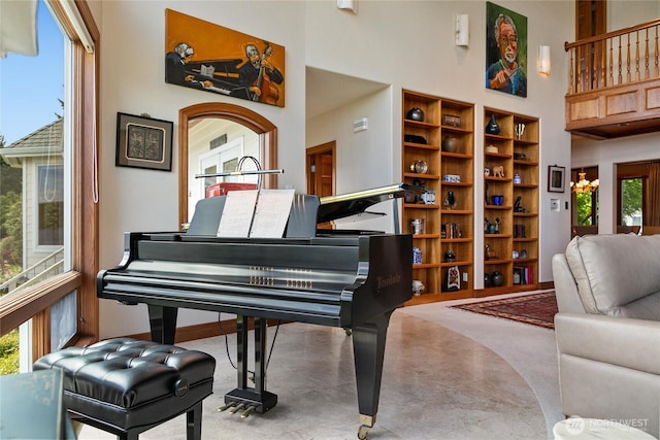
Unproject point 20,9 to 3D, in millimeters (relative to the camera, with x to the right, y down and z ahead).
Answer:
(-1339, -909, 1864)

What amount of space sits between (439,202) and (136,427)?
4.97 metres

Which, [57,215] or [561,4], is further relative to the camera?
[561,4]

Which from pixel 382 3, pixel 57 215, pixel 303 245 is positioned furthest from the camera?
pixel 382 3

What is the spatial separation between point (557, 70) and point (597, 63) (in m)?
0.64

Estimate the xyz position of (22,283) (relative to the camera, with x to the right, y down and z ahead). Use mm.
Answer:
(-1523, 316, 2135)

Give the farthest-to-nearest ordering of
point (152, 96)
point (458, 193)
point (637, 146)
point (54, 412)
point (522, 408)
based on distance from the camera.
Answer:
point (637, 146) → point (458, 193) → point (152, 96) → point (522, 408) → point (54, 412)

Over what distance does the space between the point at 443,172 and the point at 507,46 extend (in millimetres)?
2153

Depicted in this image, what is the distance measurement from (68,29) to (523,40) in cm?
614

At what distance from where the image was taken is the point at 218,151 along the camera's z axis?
18.4 feet

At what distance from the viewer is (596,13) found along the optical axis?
7.68 meters

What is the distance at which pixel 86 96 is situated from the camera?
10.5ft

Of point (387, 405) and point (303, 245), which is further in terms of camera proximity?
point (387, 405)

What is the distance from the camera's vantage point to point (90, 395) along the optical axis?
53.6 inches

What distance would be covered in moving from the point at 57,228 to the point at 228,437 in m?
1.79

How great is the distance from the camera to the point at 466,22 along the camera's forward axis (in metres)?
5.82

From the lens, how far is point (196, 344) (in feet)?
12.1

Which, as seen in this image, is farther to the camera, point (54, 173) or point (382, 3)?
point (382, 3)

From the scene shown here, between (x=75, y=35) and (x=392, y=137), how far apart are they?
345 cm

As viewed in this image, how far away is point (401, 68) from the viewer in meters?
5.36

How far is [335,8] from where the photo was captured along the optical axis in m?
4.79

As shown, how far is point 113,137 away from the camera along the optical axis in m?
3.49

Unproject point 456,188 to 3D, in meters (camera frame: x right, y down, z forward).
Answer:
(1.82, -0.46, 6.22)
